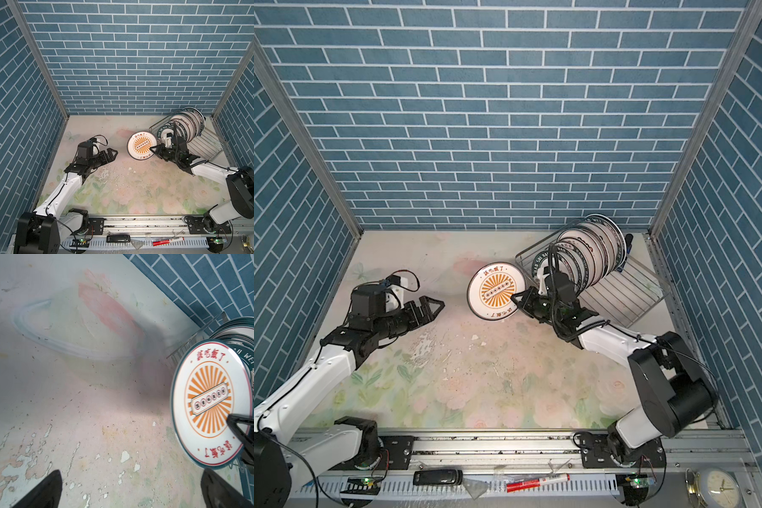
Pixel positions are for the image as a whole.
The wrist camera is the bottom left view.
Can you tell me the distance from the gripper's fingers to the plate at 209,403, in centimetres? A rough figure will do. Around 18 cm to the plate at 209,403.
